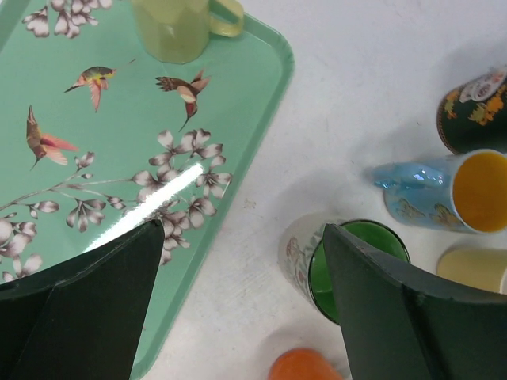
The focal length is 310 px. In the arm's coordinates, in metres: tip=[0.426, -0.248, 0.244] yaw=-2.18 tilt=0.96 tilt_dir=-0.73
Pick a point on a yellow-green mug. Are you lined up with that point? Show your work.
Yellow-green mug: at (175, 28)
Going straight down, the gripper lands at: (217, 220)
Error right in the image ≈ -0.048 m
Error up in the image ≈ 0.182 m
Image right, in the arm's axes = (cos(yaw), sin(yaw)) = (cos(-2.18), sin(-2.18)) = (-0.572, -0.820)
Image up, in the arm's axes = (-sin(yaw), cos(yaw)) = (0.820, -0.572)
Move = error right × image right + error up × image up = -0.048 × (-0.572, -0.820) + 0.182 × (0.820, -0.572) = (0.177, -0.065) m
Goal = tip + move = (0.426, -0.248) + (0.177, -0.065) = (0.603, -0.313) m
Length of the move = √(0.177² + (-0.065)²) = 0.189 m
Lined up (within 0.02 m)? 0.189 ≥ 0.02, so no
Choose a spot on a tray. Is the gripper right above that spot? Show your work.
Tray: at (62, 210)
Going straight down, the gripper lands at: (217, 220)
Error right in the image ≈ -0.171 m
Error up in the image ≈ 0.009 m
Image right, in the arm's axes = (cos(yaw), sin(yaw)) = (cos(-2.18), sin(-2.18)) = (-0.572, -0.820)
Image up, in the arm's axes = (-sin(yaw), cos(yaw)) = (0.820, -0.572)
Move = error right × image right + error up × image up = -0.171 × (-0.572, -0.820) + 0.009 × (0.820, -0.572) = (0.105, 0.135) m
Goal = tip + move = (0.426, -0.248) + (0.105, 0.135) = (0.531, -0.113) m
Length of the move = √(0.105² + 0.135²) = 0.171 m
Lined up (within 0.02 m)? 0.171 ≥ 0.02, so no
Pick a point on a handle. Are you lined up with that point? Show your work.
Handle: at (404, 174)
Going straight down, the gripper lands at: (217, 220)
Error right in the image ≈ 0.181 m
Error up in the image ≈ 0.050 m
Image right, in the arm's axes = (cos(yaw), sin(yaw)) = (cos(-2.18), sin(-2.18)) = (-0.572, -0.820)
Image up, in the arm's axes = (-sin(yaw), cos(yaw)) = (0.820, -0.572)
Move = error right × image right + error up × image up = 0.181 × (-0.572, -0.820) + 0.050 × (0.820, -0.572) = (-0.063, -0.177) m
Goal = tip + move = (0.426, -0.248) + (-0.063, -0.177) = (0.363, -0.425) m
Length of the move = √((-0.063)² + (-0.177)²) = 0.188 m
Lined up (within 0.02 m)? 0.188 ≥ 0.02, so no
